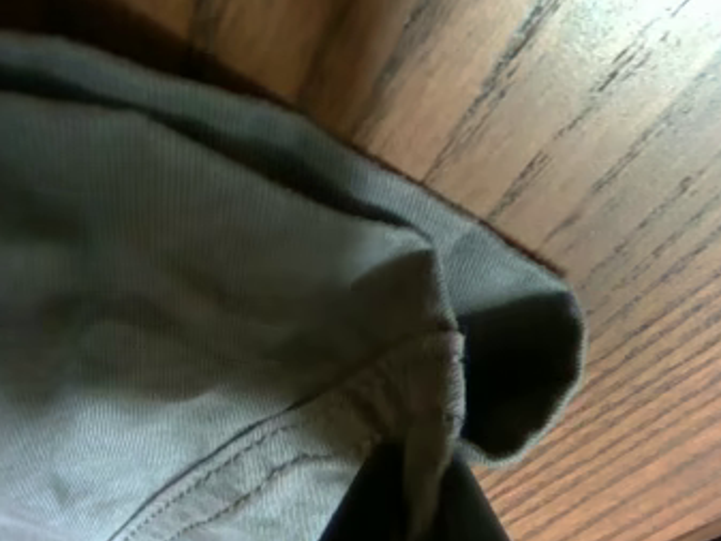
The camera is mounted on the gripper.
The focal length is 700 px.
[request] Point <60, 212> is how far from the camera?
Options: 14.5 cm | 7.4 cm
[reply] 7.4 cm
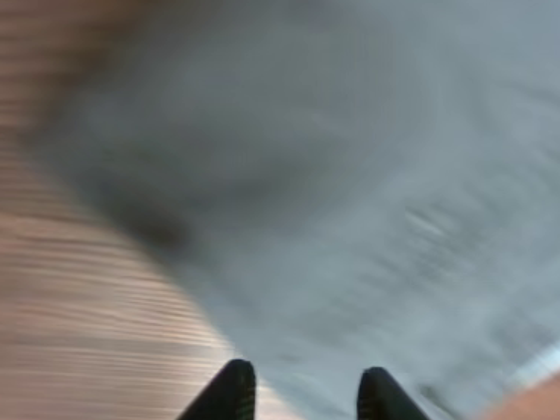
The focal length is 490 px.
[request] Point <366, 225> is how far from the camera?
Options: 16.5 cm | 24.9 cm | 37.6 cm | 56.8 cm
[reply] 24.9 cm
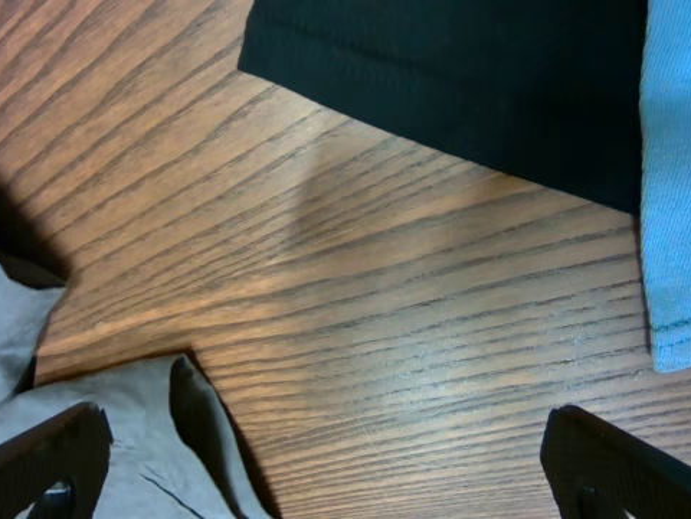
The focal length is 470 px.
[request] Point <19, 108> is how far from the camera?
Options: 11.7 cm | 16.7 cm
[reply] 16.7 cm
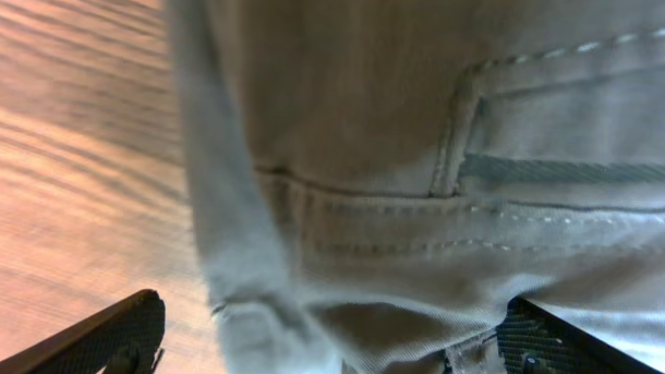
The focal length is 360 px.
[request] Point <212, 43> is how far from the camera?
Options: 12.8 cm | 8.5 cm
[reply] 8.5 cm
